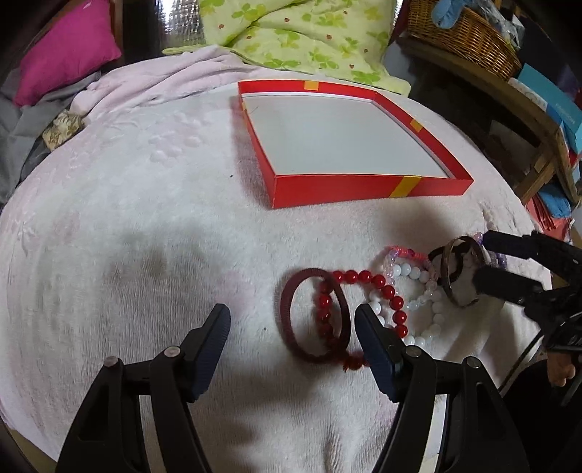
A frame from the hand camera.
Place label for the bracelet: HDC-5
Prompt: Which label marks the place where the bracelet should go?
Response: The bracelet should go at HDC-5.

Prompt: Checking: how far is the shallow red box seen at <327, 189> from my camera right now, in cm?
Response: 17.0

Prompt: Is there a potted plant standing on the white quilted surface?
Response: No, there isn't.

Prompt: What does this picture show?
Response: Black robotic grippers reach over a white quilted cover holding bangles, beaded jewellery and a shallow red-rimmed box with a white inside.

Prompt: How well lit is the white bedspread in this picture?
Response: Brightly and evenly lit.

